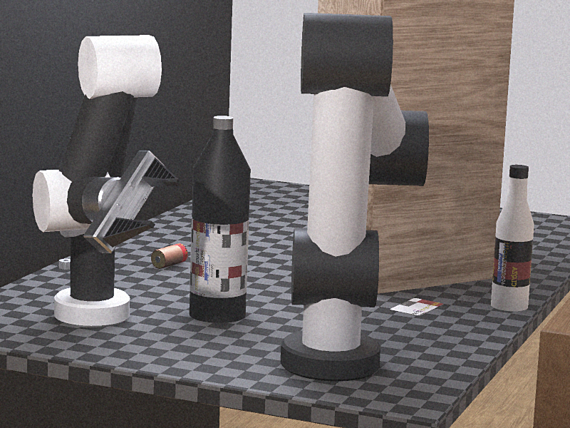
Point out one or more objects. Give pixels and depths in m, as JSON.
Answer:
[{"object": "card", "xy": [417, 307], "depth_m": 2.700}]

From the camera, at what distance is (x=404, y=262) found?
2.786 meters

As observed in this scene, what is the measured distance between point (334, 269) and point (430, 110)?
20.94 inches

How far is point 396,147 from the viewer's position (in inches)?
93.51

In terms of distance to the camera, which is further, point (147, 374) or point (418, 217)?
point (418, 217)

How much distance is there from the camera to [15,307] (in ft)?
8.583

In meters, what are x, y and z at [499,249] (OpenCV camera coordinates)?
(0.343, 0.056, 2.691)

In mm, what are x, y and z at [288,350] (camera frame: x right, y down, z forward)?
(4, 191, 2351)

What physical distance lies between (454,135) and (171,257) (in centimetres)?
52.3

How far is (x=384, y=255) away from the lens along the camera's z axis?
9.059 feet

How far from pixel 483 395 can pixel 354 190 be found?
2.622m

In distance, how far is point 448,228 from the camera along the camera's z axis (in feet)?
9.249

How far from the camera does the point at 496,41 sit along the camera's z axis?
2.787 m

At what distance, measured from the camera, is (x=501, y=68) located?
2.804m

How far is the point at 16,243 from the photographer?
2.835 metres

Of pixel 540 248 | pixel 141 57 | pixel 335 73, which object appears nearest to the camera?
pixel 335 73

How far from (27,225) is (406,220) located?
645mm
